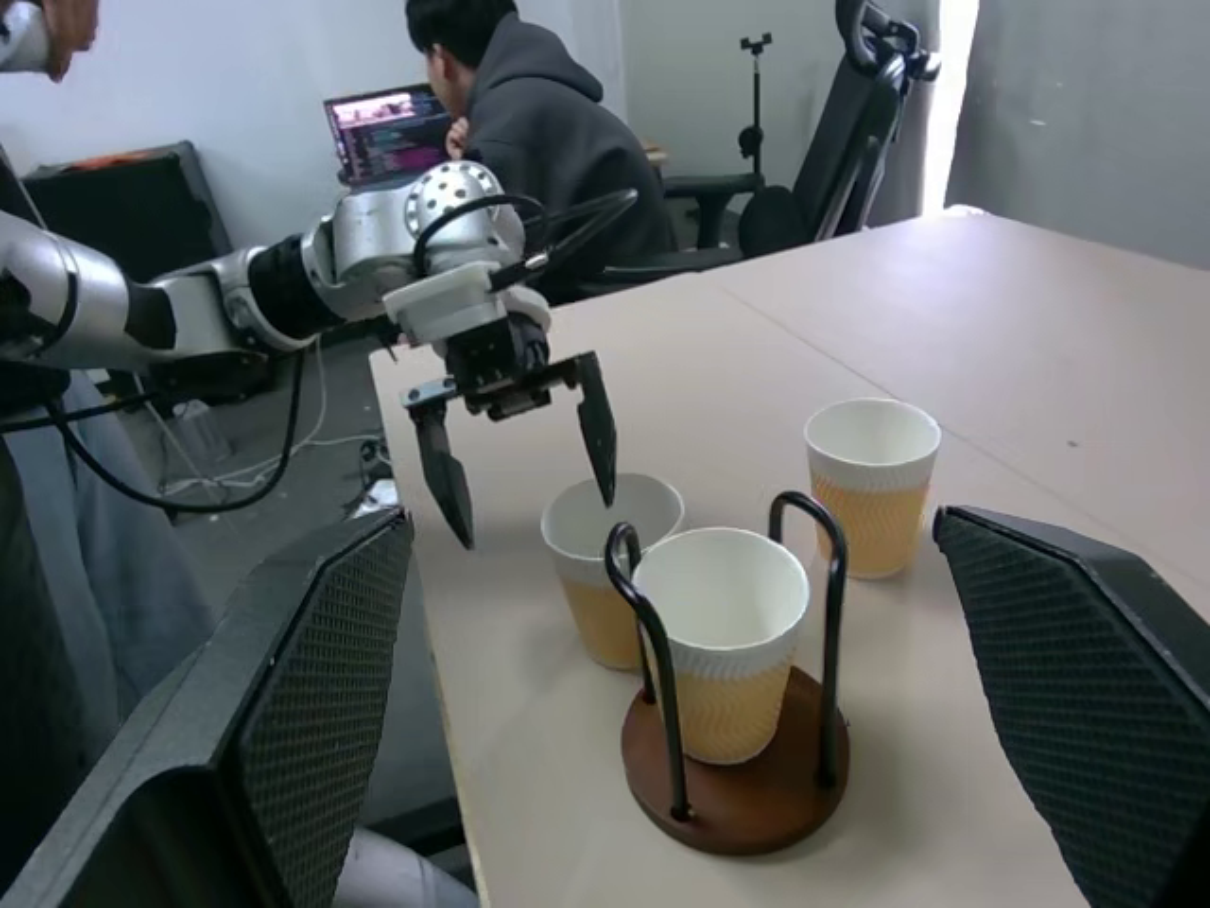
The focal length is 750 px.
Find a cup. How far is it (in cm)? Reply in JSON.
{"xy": [872, 449], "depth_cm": 43.3}
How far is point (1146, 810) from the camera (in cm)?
6.5
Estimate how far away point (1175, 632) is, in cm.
6.7
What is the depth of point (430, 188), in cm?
39.9
